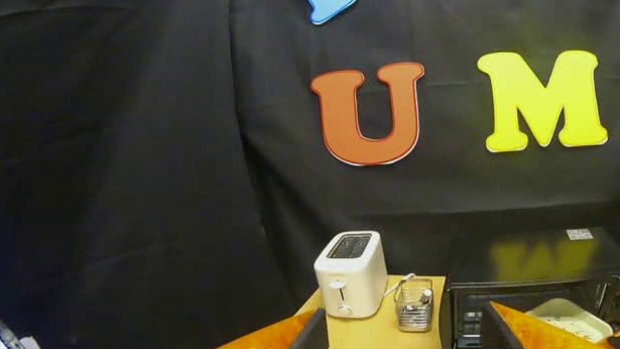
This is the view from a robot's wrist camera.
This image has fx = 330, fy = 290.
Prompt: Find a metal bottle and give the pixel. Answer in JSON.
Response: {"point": null}

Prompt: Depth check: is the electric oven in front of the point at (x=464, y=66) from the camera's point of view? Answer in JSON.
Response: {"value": true}

